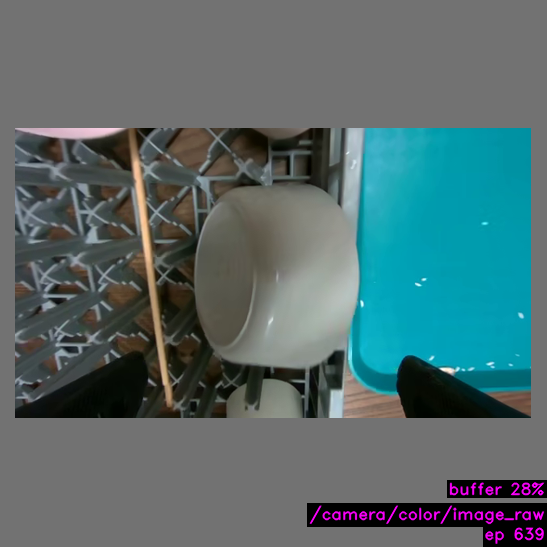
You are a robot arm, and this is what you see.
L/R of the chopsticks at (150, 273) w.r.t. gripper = Left
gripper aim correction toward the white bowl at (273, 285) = Right 0.001m, up 0.016m
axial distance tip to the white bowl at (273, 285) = 0.032m
